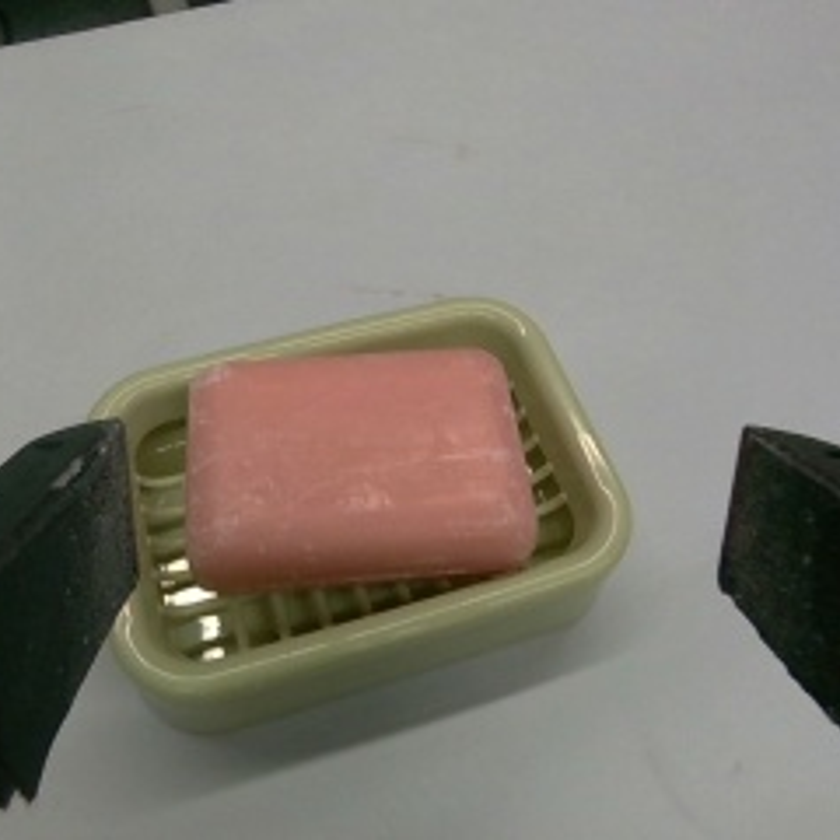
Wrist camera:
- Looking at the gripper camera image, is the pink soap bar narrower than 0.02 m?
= No.
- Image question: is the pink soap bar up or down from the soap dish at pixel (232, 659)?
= up
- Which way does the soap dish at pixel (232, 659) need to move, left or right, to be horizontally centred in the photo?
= right
